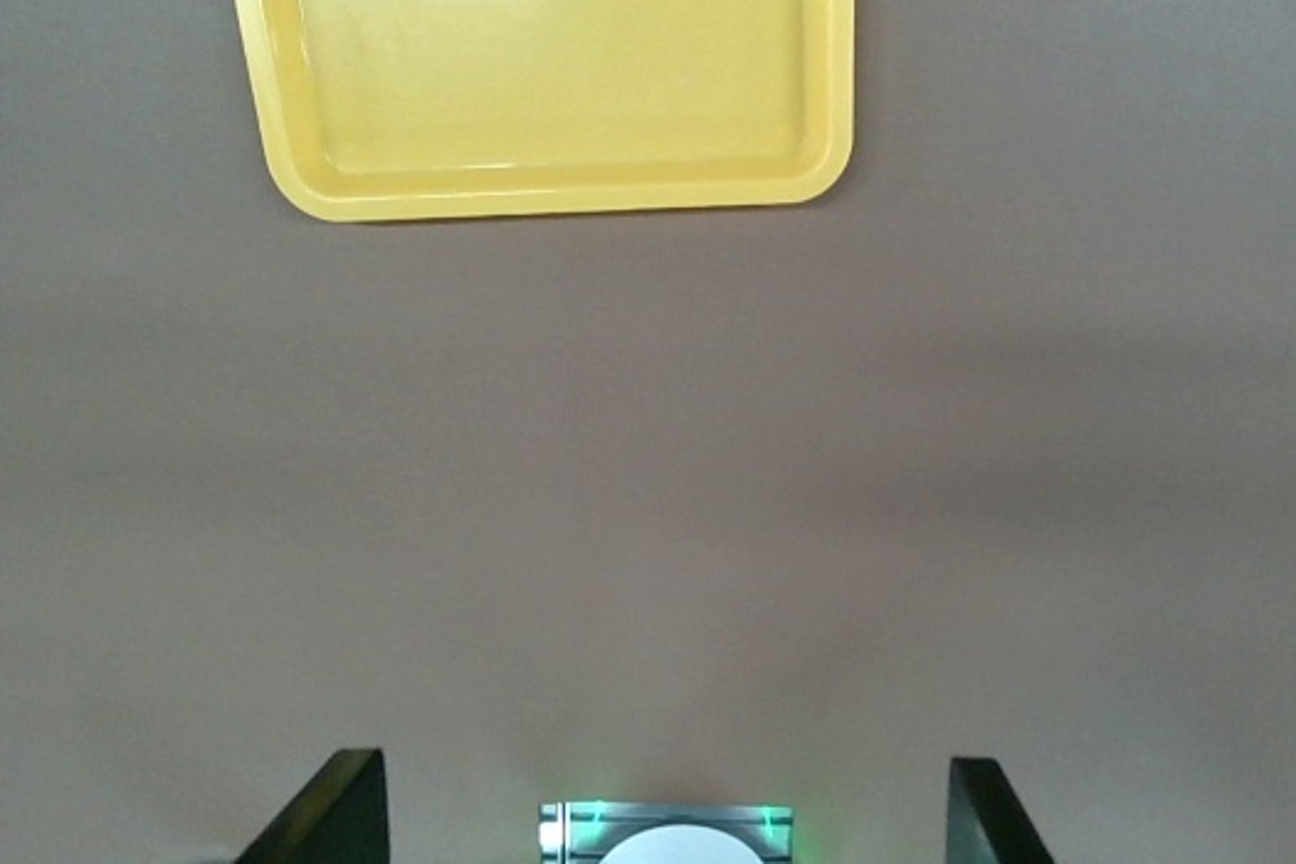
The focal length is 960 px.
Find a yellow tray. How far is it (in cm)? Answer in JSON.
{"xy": [499, 20], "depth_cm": 54.3}
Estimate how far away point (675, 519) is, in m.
0.657
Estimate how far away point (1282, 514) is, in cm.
67.6
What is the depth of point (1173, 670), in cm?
71.8
